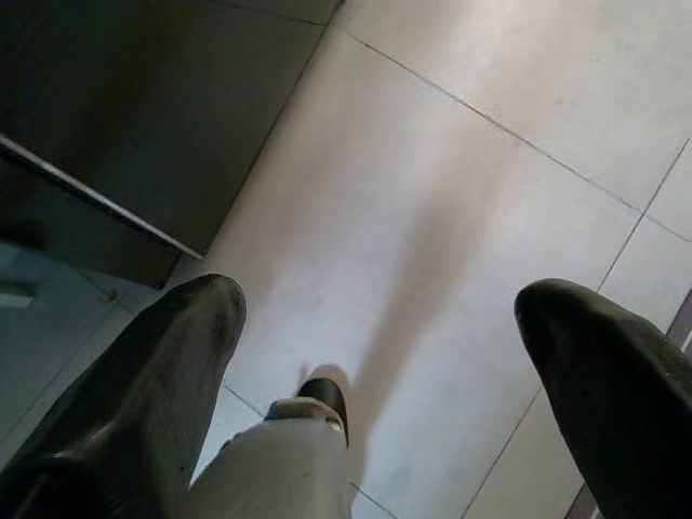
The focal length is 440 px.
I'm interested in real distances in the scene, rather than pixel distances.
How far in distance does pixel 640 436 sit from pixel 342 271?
57.9 cm

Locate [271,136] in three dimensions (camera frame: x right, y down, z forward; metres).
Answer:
(-0.113, -0.178, 0.669)

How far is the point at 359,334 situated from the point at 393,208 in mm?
192

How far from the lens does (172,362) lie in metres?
0.067

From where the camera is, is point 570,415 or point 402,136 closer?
point 570,415

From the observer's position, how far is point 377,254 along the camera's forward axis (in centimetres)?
64.4

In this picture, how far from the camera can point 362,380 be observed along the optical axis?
620mm

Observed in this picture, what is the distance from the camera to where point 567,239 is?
0.646 metres

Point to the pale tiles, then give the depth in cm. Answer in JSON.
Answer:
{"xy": [454, 184], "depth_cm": 65.9}

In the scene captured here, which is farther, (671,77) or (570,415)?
(671,77)

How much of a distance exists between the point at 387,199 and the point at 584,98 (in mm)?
342

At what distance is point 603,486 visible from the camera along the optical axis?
73 millimetres

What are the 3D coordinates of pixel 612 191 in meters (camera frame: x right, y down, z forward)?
(0.396, -0.092, 0.650)

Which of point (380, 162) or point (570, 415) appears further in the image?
point (380, 162)

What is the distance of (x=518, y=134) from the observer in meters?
0.656

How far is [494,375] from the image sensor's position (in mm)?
620

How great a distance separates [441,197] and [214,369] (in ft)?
1.977

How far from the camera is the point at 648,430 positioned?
0.063 metres
